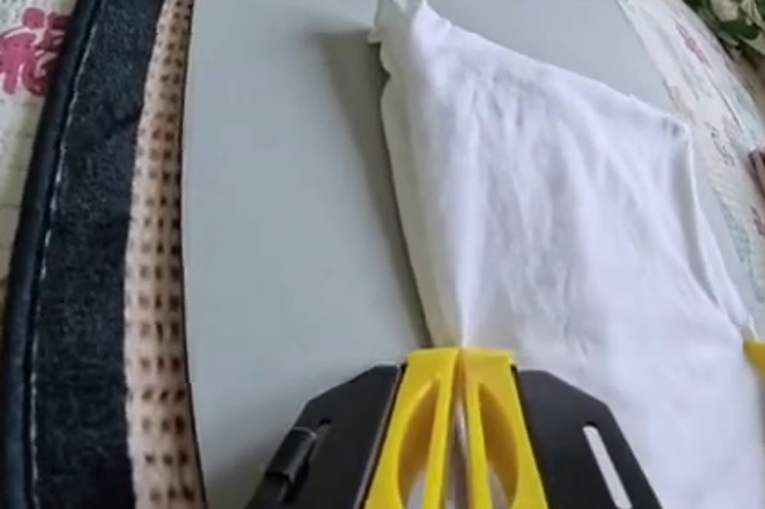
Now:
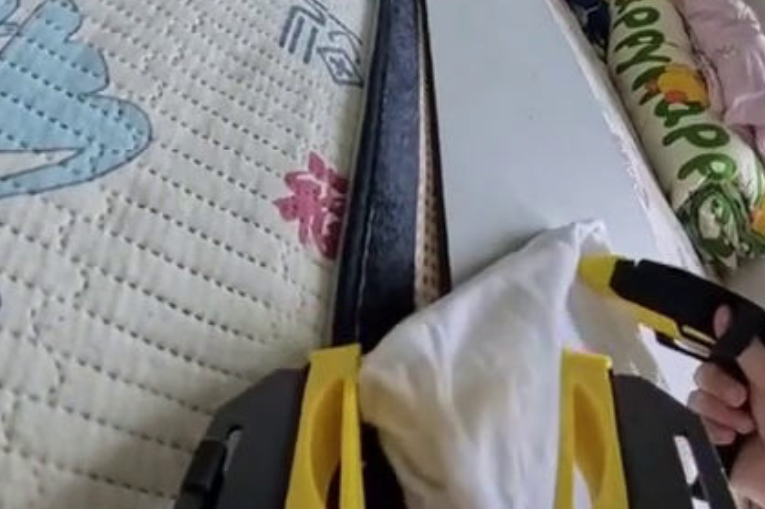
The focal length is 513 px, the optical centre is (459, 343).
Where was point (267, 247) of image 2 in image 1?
out of view
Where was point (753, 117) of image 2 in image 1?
out of view
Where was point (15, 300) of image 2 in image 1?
out of view
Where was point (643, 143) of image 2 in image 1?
out of view
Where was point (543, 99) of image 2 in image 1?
out of view
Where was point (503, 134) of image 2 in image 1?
out of view
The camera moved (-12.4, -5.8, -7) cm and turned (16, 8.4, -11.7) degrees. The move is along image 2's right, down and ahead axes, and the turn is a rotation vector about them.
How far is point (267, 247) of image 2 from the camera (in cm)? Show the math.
Same point in image 1: out of view, so can't triangulate
Depth ≈ 20.5 cm
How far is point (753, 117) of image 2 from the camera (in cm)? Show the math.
Same point in image 1: out of view, so can't triangulate
Depth ≈ 145.0 cm
